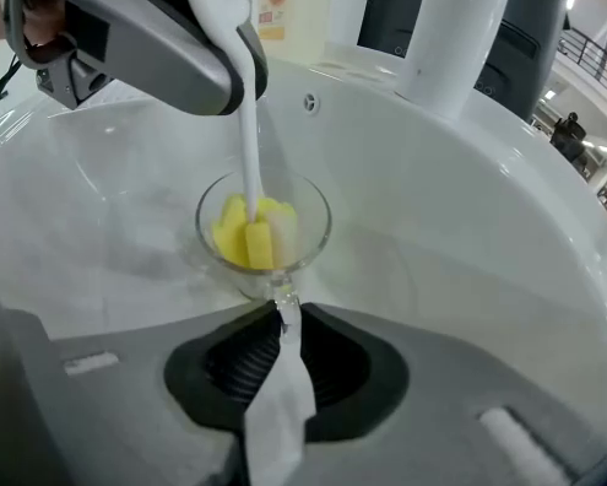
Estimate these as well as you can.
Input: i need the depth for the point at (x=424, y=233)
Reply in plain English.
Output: From the lens, the point at (x=424, y=233) is about 118 millimeters away.
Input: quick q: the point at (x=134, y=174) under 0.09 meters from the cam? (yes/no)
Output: No
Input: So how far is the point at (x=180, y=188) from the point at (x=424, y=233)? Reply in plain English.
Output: As the crow flies, the point at (x=180, y=188) to the point at (x=424, y=233) is 273 millimeters.
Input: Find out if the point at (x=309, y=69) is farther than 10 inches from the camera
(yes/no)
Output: No
